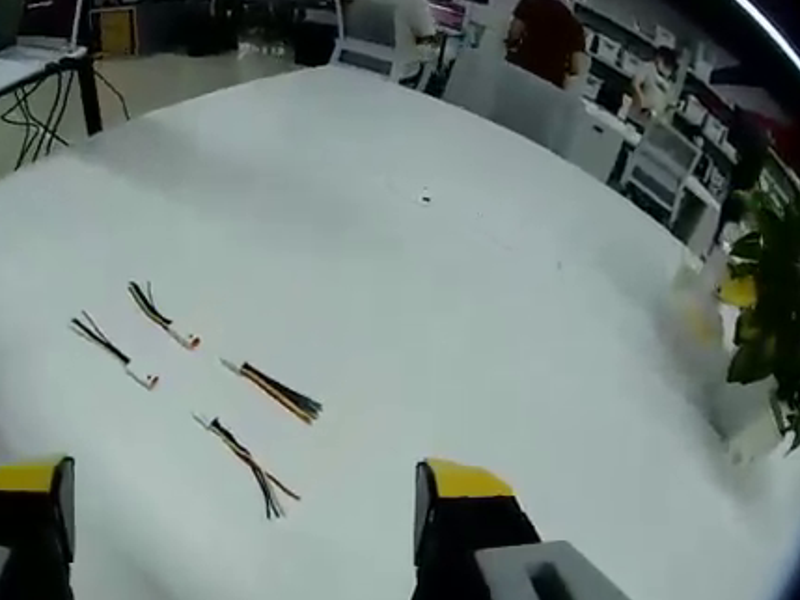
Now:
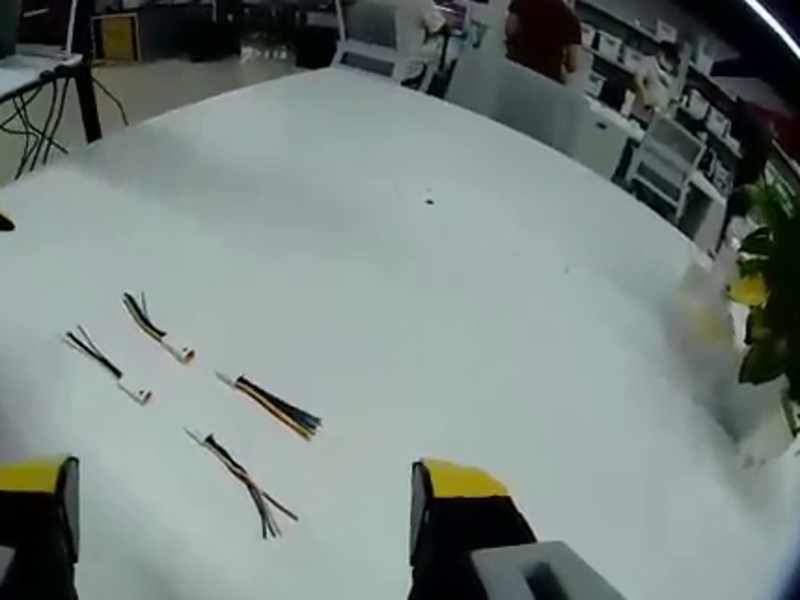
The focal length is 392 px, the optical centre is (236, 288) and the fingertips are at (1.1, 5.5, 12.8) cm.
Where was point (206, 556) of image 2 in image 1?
[212, 537]
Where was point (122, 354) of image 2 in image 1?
[128, 341]
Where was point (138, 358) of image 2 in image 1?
[145, 344]
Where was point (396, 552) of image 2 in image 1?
[399, 548]
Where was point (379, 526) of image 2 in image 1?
[379, 507]
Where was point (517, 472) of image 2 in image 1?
[514, 466]
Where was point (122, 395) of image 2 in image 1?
[129, 380]
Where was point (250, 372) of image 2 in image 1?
[253, 359]
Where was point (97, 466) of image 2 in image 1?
[103, 452]
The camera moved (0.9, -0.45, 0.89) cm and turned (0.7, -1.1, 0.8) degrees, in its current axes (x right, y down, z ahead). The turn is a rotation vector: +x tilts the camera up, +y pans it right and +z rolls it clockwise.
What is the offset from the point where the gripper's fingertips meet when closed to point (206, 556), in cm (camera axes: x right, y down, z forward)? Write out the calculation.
Same point in image 1: (212, 537)
Lens distortion: too large to triangulate
Estimated depth ≈ 18.8 cm
Right of the camera ≈ -1.8 cm
Down from the camera ≈ 15.5 cm
Offset = (right, down, depth) - fingertips = (-1.8, 15.5, 18.8) - (1.1, 5.5, 12.8) = (-2.9, 10.0, 6.0) cm
Between the fingers? no
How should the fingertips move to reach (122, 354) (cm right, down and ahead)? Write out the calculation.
Same point in image 1: (128, 341)
Lens distortion: small
With the camera's turn undone = (128, 341) rotated by (-0.7, 1.1, -0.8) degrees = (137, 347)
Parallax in x = 137 - 122 = 15 px
Pixels from centre = 137 - 236 = -99 px
Depth = (focal length · move right - pixels from centre · move ahead) / parallax = (392 · 0.9 - (-99) · 0.89) / 15 = (352.8 - (-88.11)) / 15 = 440.91 / 15 = 29.4 cm
Right of the camera ≈ -9.0 cm
Down from the camera ≈ 5.2 cm
Offset = (right, down, depth) - fingertips = (-9.0, 5.2, 29.4) - (1.1, 5.5, 12.8) = (-10.1, -0.3, 16.6) cm
Between the fingers? no
